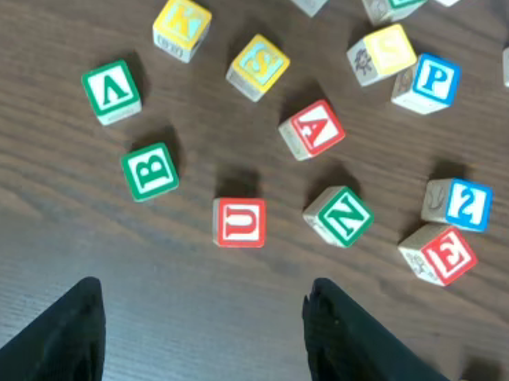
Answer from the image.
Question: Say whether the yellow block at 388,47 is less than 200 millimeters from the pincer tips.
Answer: no

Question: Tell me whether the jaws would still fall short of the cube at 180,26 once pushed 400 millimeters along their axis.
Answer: no

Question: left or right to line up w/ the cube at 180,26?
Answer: Left, judging by the image.

